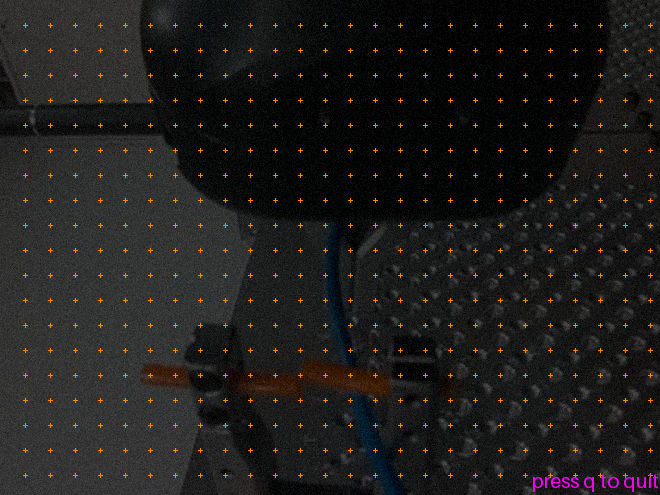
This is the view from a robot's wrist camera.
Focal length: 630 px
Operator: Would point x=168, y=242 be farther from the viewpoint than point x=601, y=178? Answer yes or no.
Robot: yes
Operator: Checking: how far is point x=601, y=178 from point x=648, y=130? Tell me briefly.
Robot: Roughly 74 millimetres.
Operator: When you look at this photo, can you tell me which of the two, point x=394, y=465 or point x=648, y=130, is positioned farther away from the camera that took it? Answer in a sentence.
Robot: My answer is point x=648, y=130.
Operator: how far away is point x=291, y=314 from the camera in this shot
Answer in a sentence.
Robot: Point x=291, y=314 sits about 320 millimetres away.
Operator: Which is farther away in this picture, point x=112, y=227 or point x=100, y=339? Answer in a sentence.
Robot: Point x=112, y=227 sits farther back.
